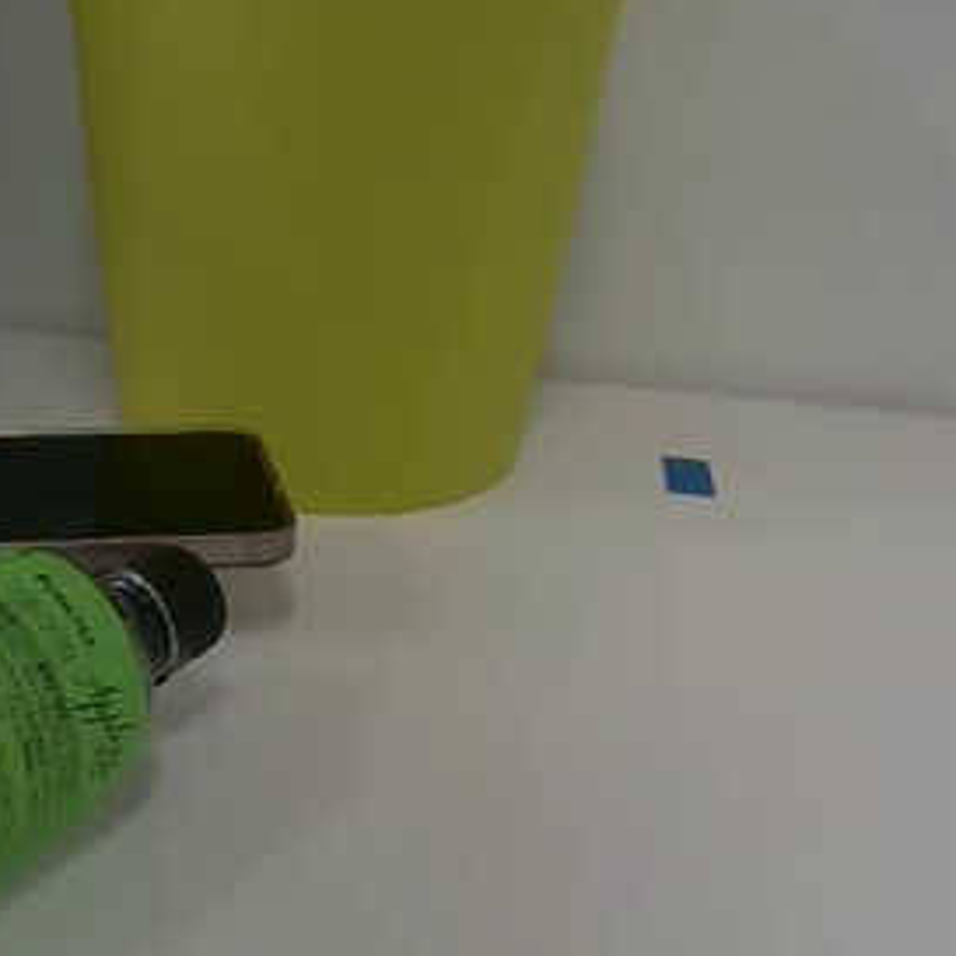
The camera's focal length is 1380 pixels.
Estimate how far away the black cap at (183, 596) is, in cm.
34.8
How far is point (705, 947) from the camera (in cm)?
30.6
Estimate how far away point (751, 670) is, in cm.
41.4
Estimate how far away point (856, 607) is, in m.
0.456
